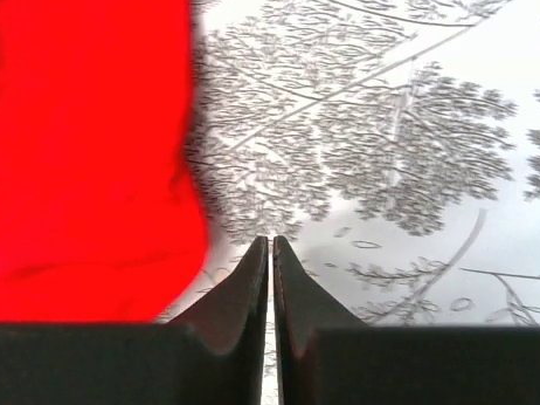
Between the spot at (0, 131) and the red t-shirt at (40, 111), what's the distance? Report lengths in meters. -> 0.028 meters
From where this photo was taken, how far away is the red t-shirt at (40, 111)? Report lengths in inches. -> 7.9 inches
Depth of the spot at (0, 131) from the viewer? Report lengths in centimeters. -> 21.2 centimeters
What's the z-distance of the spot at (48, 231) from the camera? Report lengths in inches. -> 8.5 inches
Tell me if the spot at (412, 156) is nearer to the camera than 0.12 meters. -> Nope
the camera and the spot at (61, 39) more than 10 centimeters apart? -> Yep
